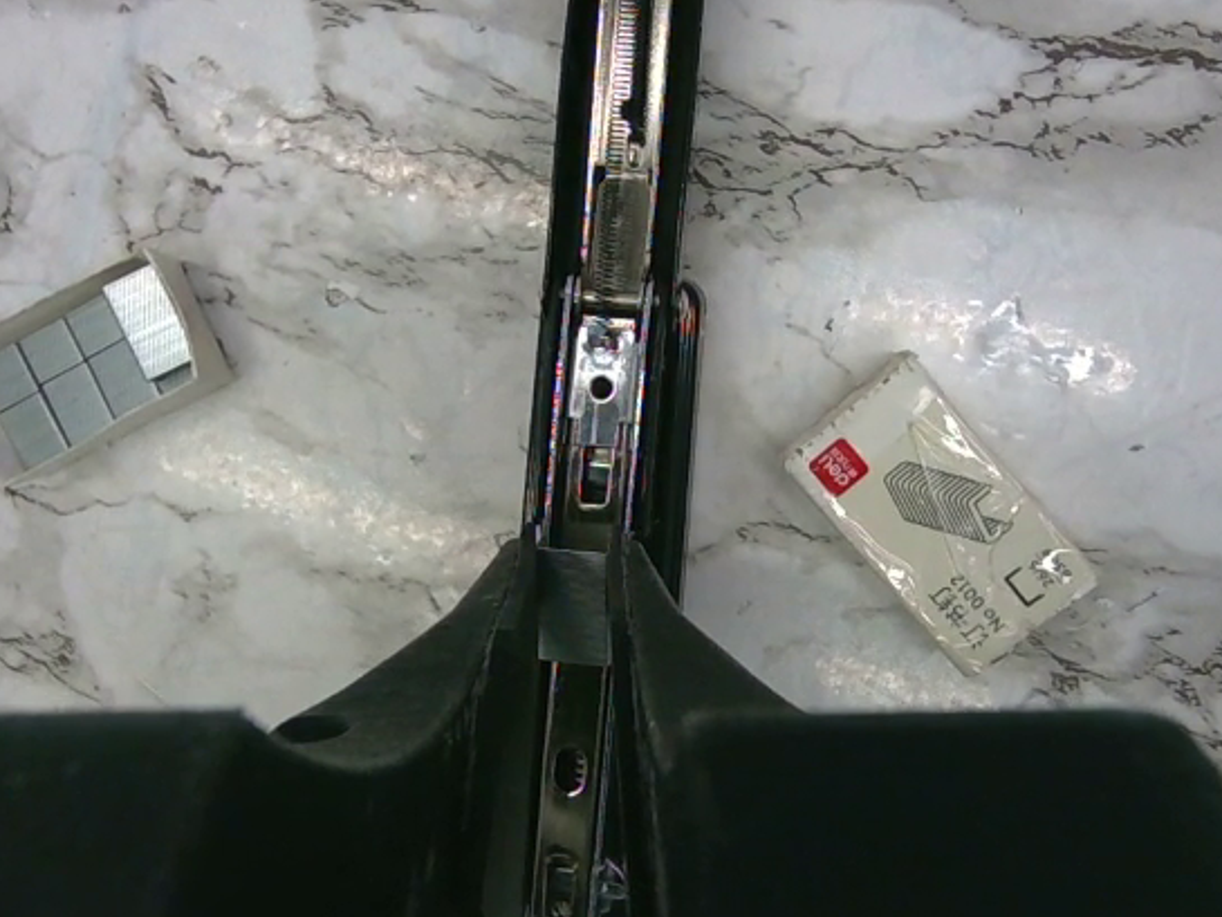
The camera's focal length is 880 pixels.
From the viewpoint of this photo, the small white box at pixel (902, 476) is 6.3 inches away.
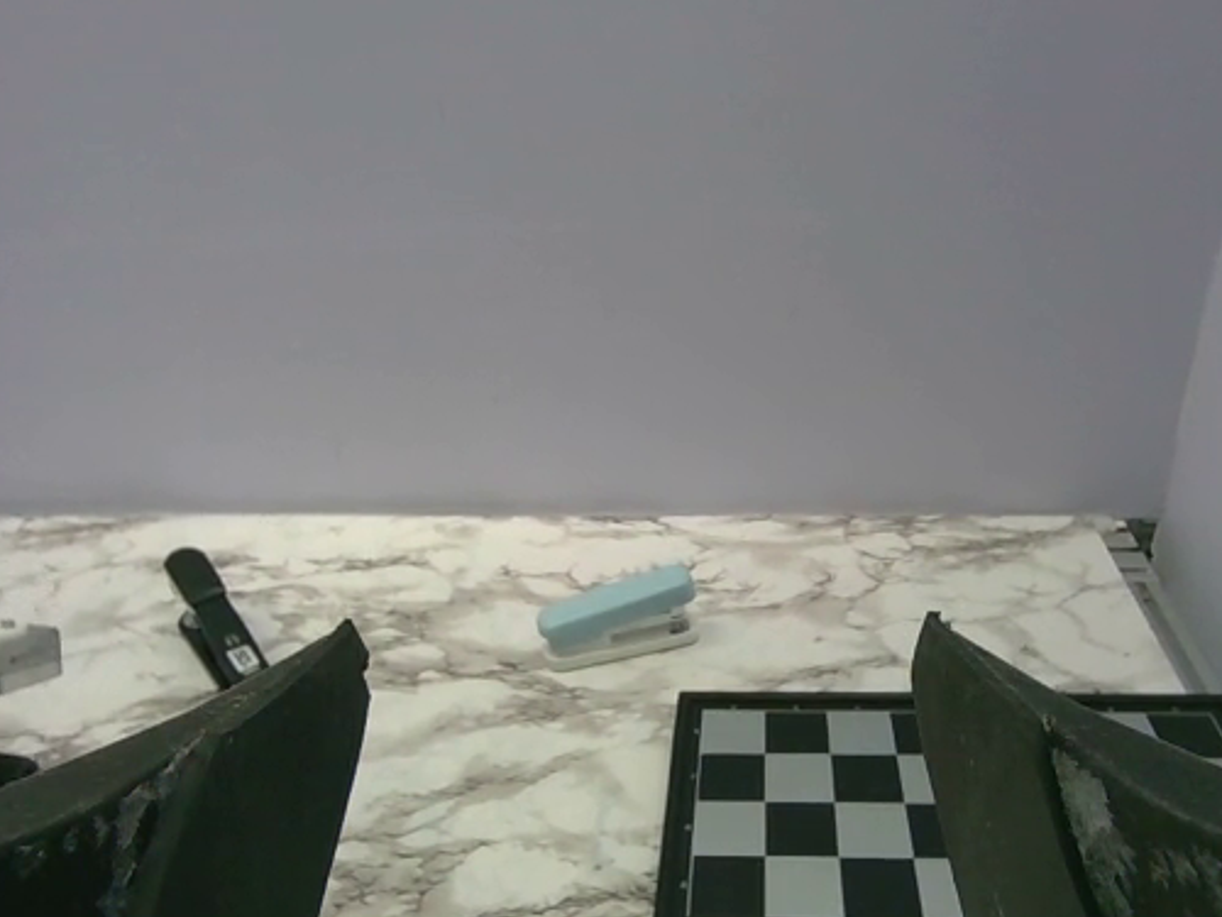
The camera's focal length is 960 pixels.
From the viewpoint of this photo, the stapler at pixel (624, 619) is 24.6 inches away.
